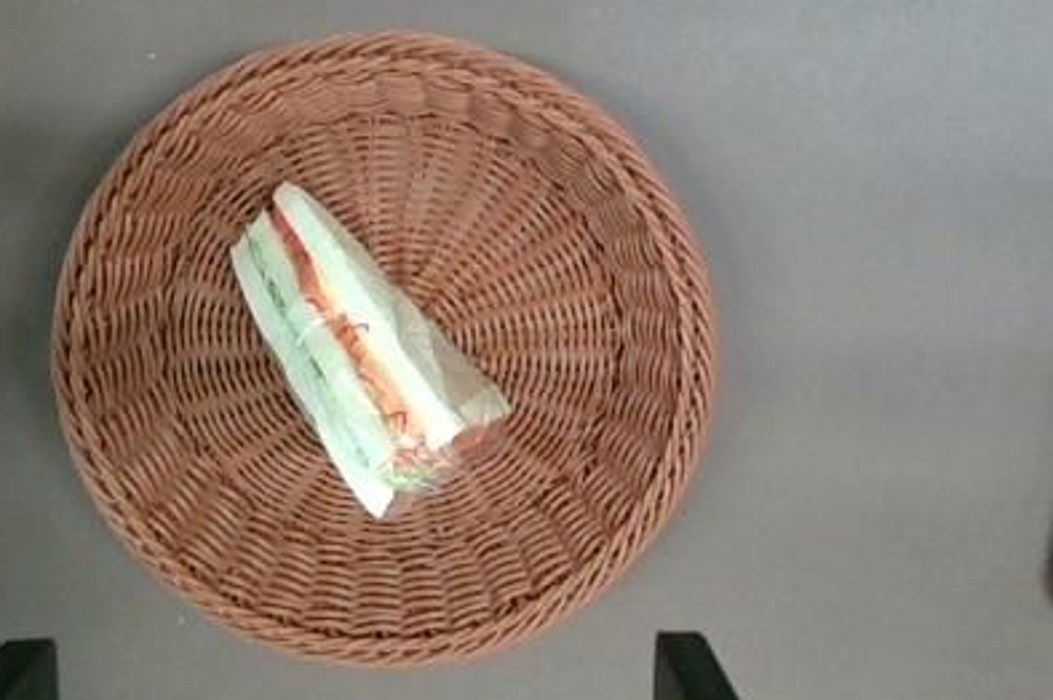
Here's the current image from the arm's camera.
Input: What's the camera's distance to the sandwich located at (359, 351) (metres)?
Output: 0.415 metres
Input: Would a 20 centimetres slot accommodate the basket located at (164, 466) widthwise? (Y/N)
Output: N
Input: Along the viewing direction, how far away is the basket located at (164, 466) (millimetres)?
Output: 491 millimetres
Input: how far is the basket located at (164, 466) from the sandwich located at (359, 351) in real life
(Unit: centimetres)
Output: 14.4 centimetres
